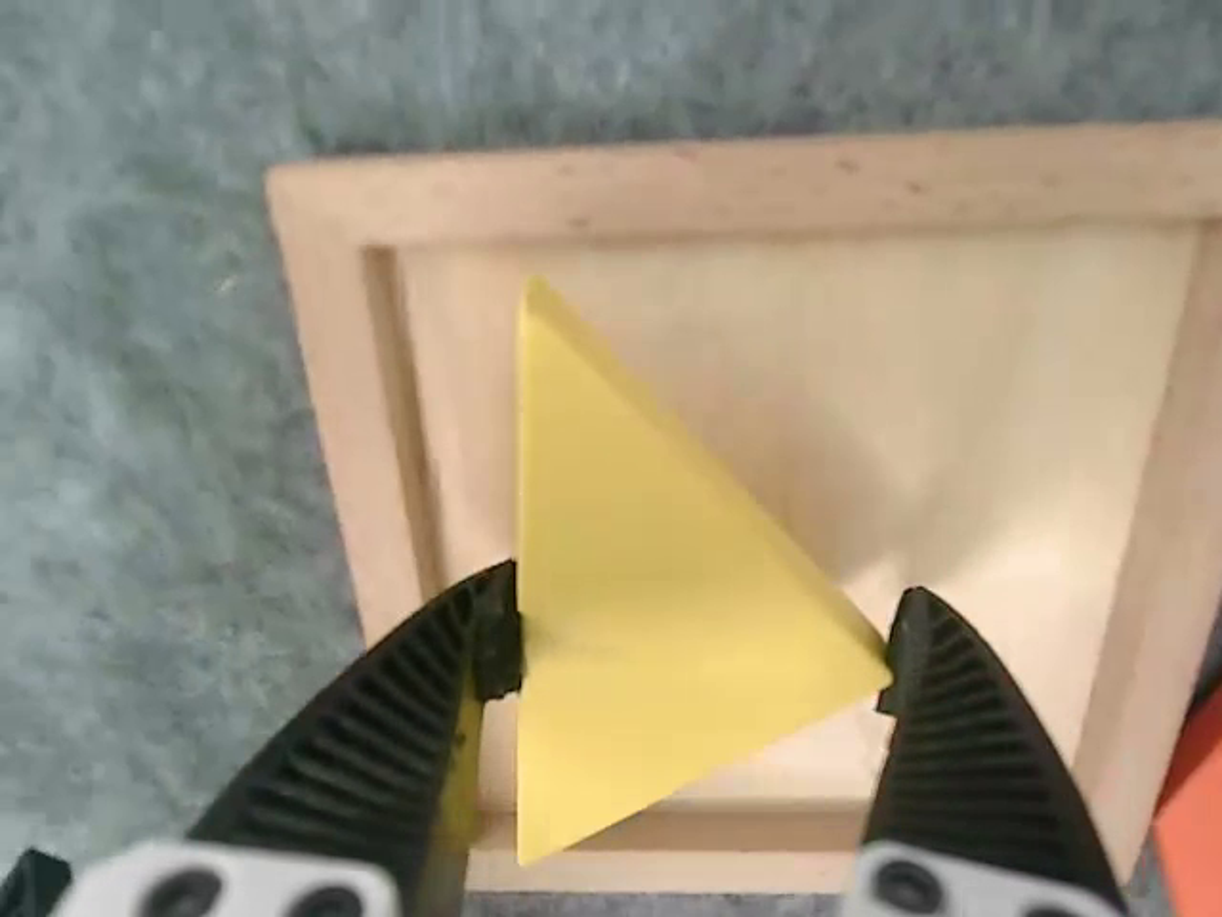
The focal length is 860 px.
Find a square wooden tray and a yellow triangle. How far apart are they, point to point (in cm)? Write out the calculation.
Square wooden tray: at (327, 381), depth ~ 11.1 cm
Yellow triangle: at (632, 614), depth ~ 11.0 cm
Gap across the image ~ 4.9 cm
Depth gap = 11.1 - 11.0 = 0.1 cm
Straight-line distance = sqrt(gap across the image**2 + depth gap**2) = sqrt(4.9**2 + 0.1**2) = 4.9 cm
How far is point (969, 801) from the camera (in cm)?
8.4
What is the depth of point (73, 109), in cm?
10.7
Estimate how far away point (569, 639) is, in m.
0.113
